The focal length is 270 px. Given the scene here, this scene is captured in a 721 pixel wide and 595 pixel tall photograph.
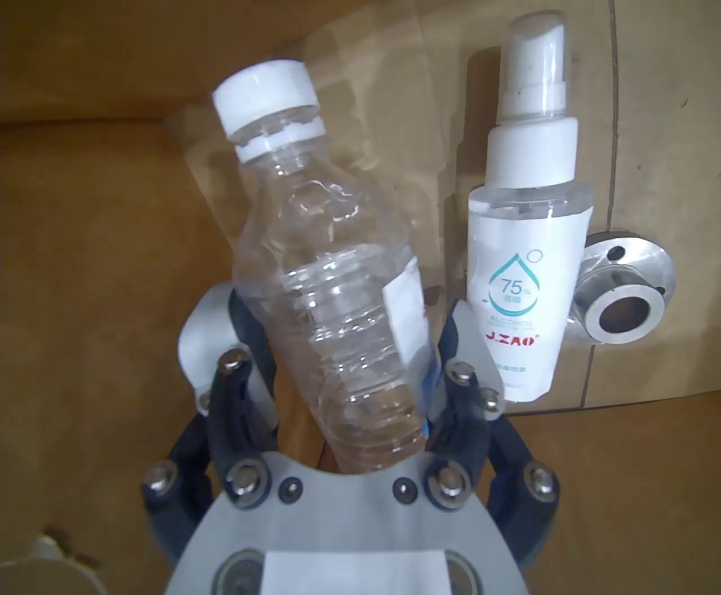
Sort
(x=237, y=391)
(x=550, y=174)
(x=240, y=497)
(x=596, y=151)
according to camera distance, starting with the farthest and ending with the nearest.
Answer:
1. (x=596, y=151)
2. (x=550, y=174)
3. (x=237, y=391)
4. (x=240, y=497)

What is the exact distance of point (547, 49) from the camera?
8.3cm

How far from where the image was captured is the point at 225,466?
6.0 cm

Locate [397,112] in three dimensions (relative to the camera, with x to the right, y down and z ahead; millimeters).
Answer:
(22, -90, 125)

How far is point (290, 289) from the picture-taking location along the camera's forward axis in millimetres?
88

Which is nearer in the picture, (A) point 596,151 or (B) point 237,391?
(B) point 237,391

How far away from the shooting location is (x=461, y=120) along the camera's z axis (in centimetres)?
12.2

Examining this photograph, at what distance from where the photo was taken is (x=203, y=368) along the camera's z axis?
87 mm

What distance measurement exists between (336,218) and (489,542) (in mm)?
86

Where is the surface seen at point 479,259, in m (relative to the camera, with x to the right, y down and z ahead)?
(0.059, -0.019, 0.123)

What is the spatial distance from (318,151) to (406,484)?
9.4cm

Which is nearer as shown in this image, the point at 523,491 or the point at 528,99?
the point at 523,491

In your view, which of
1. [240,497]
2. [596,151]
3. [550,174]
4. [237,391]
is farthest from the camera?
[596,151]

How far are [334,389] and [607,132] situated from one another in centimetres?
17.6

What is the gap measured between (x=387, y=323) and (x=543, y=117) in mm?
95

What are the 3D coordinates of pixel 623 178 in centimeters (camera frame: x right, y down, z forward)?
(14.0, -6.2, 12.6)

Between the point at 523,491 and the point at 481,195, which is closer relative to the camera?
the point at 523,491

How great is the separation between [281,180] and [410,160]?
0.083 metres

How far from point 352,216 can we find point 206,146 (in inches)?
4.75

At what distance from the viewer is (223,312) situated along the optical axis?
0.321ft

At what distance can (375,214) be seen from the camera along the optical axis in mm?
88

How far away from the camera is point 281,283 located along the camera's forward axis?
88 mm

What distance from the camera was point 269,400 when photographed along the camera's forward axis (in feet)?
0.283
